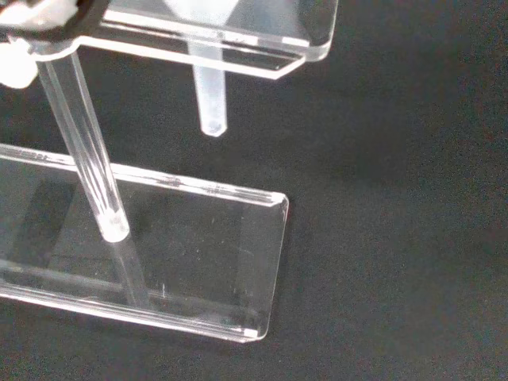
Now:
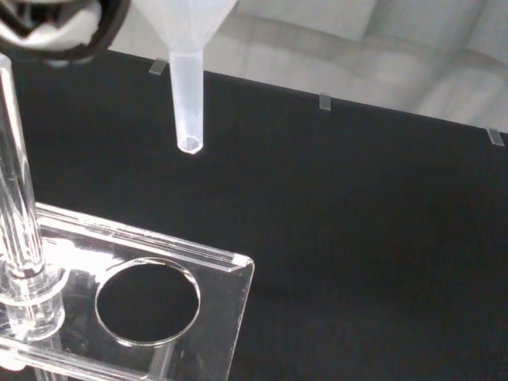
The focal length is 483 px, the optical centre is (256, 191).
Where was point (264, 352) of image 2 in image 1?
[341, 157]
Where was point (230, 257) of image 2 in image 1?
moved
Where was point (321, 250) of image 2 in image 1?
[400, 49]
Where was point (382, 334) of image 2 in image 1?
[485, 133]
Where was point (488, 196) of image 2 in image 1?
out of view
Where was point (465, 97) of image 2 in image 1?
out of view
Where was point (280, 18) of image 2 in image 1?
out of view
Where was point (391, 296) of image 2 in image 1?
[492, 93]
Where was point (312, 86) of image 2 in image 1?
out of view
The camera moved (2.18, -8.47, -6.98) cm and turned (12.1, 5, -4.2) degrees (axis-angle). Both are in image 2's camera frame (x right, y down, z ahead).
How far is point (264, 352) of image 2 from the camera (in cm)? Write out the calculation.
Same point in image 1: (341, 157)
Lens distortion: small
With the camera's turn undone = (341, 157) rotated by (-12.1, -5, 4.2) degrees = (297, 264)
Parallax in y = 264 - 352 = -88 px
Pixels from centre = 264 - 191 = 73 px
Depth = (focal length * move down - pixels from centre * move ahead) / parallax = (483 * (-8.47) - 73 * (-6.98)) / (-88) = (-4091.01 - (-509.54)) / (-88) = -3581.47 / (-88) = 40.7 cm
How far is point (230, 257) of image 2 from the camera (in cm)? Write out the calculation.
Same point in image 1: it moved, so can't triangulate
Estimated depth ≈ 23.6 cm
